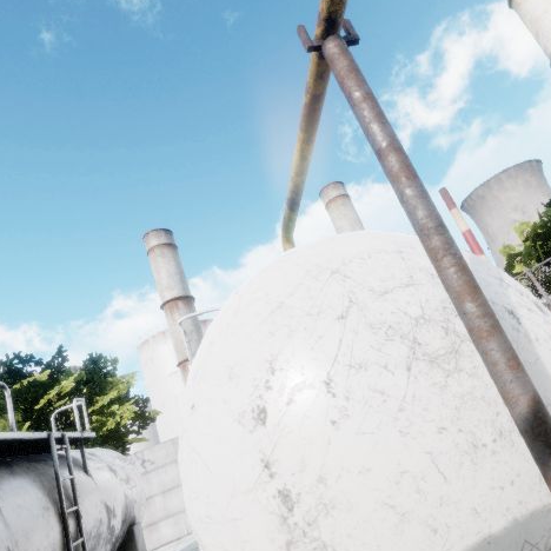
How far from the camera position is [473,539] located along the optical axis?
1650 mm

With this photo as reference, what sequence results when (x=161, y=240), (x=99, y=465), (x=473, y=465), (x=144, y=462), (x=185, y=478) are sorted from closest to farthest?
1. (x=473, y=465)
2. (x=185, y=478)
3. (x=99, y=465)
4. (x=144, y=462)
5. (x=161, y=240)

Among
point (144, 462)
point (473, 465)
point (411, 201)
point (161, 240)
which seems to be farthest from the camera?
point (161, 240)

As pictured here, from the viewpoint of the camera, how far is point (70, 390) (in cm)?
1594

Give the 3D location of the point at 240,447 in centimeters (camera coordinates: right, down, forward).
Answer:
(-19, 96, 206)

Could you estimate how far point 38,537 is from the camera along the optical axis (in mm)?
5440

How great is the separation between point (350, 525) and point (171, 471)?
16.4 m

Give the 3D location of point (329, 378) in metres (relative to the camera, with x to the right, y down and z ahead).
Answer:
(0.29, 0.55, 1.97)

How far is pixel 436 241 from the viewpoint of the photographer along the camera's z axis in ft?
4.97

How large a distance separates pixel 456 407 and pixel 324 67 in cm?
192

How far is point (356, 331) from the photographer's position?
207cm

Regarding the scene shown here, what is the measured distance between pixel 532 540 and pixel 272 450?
1332mm

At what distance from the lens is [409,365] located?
6.25ft

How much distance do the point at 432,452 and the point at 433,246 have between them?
3.28 ft

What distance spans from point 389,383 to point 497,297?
3.21 feet

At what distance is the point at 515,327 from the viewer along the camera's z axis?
2.11 metres

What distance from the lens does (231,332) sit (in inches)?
99.4

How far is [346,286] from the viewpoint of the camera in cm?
230

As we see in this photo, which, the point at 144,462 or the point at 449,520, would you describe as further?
the point at 144,462

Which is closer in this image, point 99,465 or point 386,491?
point 386,491

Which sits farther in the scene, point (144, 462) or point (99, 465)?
point (144, 462)

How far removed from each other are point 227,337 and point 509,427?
1.69m

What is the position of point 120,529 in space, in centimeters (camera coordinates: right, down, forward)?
(-356, 589, 865)
